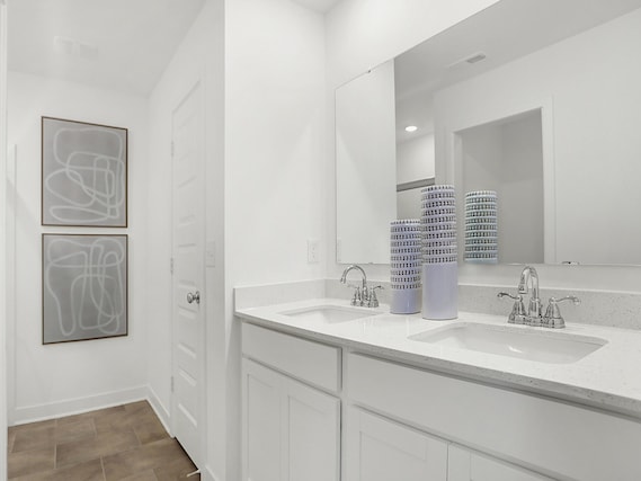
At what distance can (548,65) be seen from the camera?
1289 mm

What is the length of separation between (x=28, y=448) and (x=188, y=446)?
40.1 inches

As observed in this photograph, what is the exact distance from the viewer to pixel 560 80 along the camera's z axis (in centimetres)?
126

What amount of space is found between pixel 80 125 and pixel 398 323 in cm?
282

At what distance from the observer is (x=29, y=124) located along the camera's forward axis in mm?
2693

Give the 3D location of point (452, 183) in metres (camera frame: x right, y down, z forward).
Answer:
(0.54, -0.23, 1.56)

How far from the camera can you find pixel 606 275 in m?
1.19

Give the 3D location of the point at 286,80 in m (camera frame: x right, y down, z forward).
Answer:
(-0.17, -0.82, 1.96)

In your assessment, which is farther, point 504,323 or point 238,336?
point 238,336

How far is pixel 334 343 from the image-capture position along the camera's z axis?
122cm

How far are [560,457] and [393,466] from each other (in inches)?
16.8

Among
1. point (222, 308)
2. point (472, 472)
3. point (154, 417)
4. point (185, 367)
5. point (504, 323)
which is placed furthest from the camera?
point (154, 417)

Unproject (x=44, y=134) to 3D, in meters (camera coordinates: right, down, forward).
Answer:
(-1.99, -0.76, 2.72)

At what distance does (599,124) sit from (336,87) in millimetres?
1257

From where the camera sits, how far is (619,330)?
3.71ft

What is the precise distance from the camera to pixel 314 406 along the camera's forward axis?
50.1 inches

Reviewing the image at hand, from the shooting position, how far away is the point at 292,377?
4.55 ft

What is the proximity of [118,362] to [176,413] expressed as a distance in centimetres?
92

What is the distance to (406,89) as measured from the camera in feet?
5.66

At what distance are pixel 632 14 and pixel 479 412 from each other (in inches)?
48.1

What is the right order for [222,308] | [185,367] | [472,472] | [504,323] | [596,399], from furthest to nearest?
[185,367] > [222,308] > [504,323] > [472,472] > [596,399]
